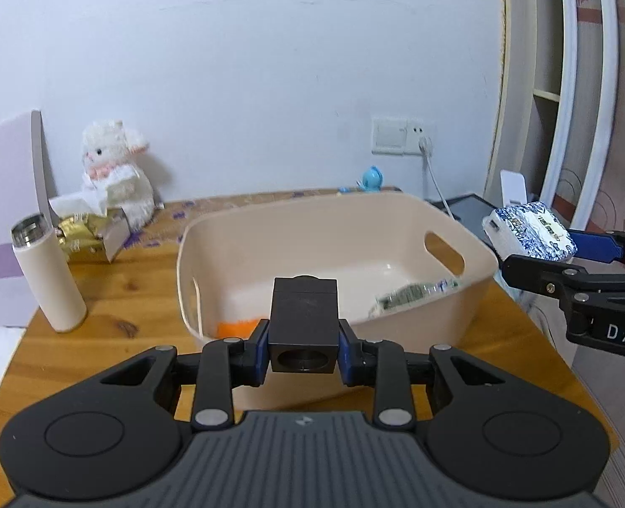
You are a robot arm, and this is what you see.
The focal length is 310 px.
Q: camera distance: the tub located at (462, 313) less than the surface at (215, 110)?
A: yep
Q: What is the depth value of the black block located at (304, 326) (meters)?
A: 0.132 m
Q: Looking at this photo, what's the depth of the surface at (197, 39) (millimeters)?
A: 487 mm
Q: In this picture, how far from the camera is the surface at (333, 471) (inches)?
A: 1.8 in
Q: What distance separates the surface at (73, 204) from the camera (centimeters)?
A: 42.8 cm
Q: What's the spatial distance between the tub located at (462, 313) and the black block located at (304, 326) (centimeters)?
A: 19.8 cm
